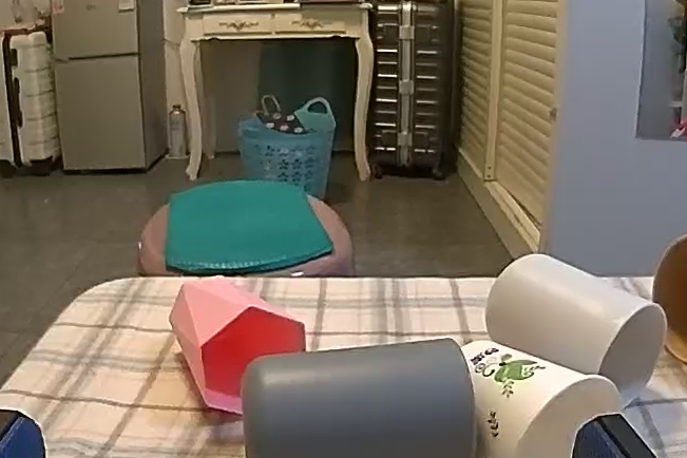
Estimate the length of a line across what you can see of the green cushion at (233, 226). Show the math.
Physical size ~ 18.7 cm
Edges: (168, 226), (322, 226)
Apparent size = 322 - 168 = 154 px
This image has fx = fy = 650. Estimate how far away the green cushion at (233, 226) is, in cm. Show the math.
Depth = focal length * physical size / apparent size = 650 * 18.7 / 154 = 78.9 cm
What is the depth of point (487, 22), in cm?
216.6
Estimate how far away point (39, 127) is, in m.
2.68
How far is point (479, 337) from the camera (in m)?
0.44
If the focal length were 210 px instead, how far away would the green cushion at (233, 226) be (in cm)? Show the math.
Depth = focal length * physical size / apparent size = 210 * 18.7 / 154 = 25.5 cm
